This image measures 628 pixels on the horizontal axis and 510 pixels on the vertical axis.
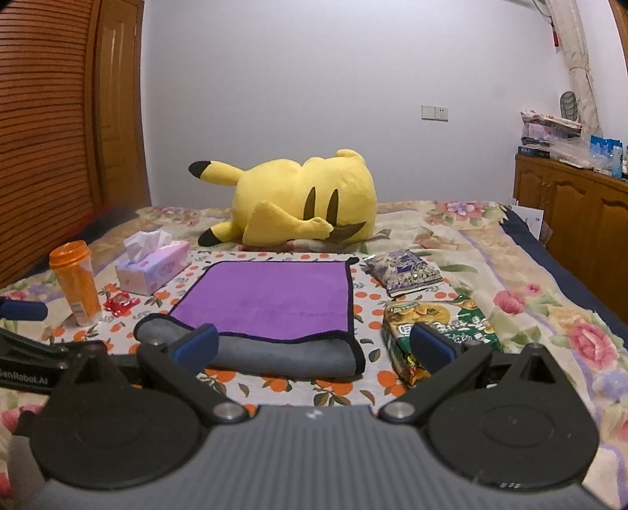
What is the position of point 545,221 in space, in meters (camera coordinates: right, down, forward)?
(1.270, -0.198, 1.230)

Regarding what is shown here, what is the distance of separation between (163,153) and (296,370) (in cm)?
200.5

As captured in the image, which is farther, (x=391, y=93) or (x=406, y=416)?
(x=391, y=93)

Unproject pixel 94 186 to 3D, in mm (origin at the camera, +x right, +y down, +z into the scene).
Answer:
(-827, -264, 830)

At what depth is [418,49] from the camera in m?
1.350

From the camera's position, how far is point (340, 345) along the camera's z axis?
318 mm

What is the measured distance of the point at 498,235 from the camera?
29.91 inches

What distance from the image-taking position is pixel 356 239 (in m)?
0.731

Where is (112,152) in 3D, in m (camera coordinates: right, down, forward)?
(-1.292, -0.663, 1.433)

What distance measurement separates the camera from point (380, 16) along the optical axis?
1289 millimetres

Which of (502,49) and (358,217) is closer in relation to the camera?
(358,217)

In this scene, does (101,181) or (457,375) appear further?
(101,181)

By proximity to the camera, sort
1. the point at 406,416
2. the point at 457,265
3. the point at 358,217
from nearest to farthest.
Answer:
the point at 406,416 < the point at 457,265 < the point at 358,217

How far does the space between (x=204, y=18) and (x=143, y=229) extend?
63.62 inches

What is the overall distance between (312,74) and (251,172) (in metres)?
1.157

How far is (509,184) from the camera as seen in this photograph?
158.2 centimetres

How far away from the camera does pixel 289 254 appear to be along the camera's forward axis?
65.0cm

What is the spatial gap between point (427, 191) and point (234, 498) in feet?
6.105

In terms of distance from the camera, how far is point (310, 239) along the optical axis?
2.456 ft

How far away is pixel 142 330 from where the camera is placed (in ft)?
1.097

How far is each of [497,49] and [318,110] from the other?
130.3 centimetres

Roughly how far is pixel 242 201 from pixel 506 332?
0.646m

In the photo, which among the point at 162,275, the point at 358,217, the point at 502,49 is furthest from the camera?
the point at 502,49
